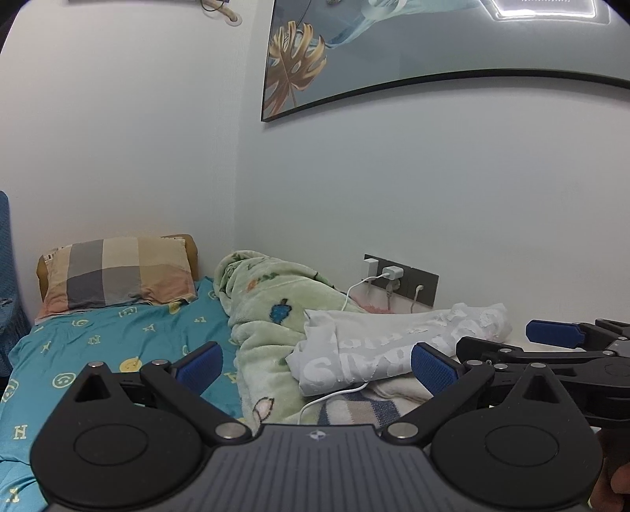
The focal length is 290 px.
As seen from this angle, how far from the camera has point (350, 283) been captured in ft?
3.20

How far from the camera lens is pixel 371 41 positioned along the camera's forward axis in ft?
2.32

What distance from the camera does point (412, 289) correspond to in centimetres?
77.9

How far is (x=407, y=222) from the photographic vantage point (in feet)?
2.53

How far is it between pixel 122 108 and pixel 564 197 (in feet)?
5.75

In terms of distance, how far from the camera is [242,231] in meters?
1.56

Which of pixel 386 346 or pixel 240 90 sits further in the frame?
pixel 240 90

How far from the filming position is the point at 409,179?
2.439 feet

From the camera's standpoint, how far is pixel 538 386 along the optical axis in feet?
0.24

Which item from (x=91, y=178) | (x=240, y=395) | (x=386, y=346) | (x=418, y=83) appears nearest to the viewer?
(x=386, y=346)

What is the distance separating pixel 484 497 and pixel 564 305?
0.65m

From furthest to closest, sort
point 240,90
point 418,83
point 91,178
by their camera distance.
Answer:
point 240,90, point 91,178, point 418,83

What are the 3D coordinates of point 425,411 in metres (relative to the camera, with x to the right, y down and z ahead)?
(0.028, 0.036, 0.068)

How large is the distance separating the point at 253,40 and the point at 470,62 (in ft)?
4.53

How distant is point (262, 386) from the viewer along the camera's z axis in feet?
1.53

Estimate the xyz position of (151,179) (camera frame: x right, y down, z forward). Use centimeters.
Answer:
(-84.9, -48.2, 126.5)

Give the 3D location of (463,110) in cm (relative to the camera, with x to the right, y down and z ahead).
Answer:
(35.9, -40.7, 57.8)

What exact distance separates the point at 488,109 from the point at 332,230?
0.65 meters

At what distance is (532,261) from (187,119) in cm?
160.8

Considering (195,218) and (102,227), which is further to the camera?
(195,218)

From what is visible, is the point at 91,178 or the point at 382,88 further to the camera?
the point at 91,178

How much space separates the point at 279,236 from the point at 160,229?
655 millimetres

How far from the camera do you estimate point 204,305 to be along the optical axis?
1026mm
